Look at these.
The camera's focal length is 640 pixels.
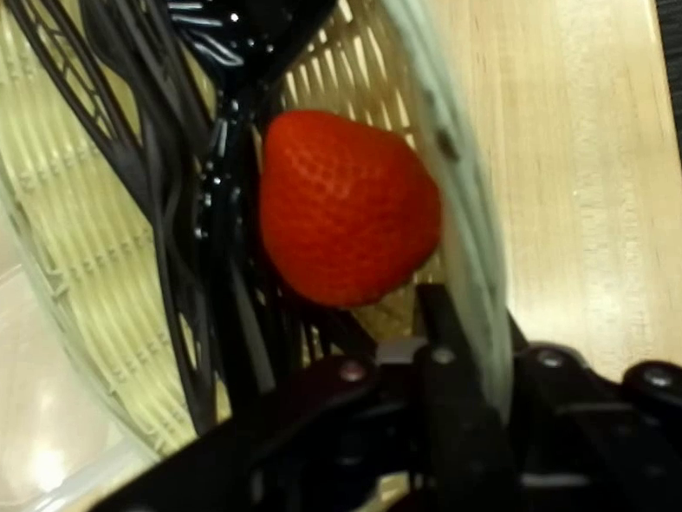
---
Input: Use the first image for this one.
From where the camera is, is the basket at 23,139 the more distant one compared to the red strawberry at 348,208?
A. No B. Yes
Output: B
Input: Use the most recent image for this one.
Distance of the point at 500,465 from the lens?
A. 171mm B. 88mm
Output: B
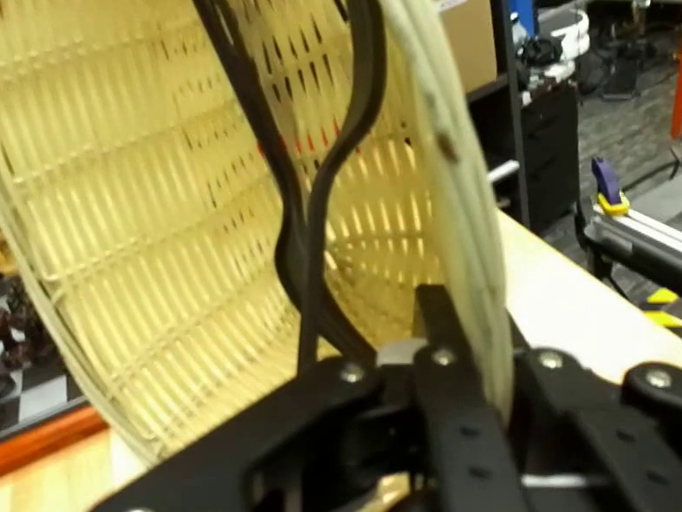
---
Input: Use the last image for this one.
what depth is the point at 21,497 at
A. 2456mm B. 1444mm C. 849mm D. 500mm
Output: D
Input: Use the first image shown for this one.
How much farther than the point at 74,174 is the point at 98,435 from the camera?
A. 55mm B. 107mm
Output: B
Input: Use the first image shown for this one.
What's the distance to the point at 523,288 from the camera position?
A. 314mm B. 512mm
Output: A
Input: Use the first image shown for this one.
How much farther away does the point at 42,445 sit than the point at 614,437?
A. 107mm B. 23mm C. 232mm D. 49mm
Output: C
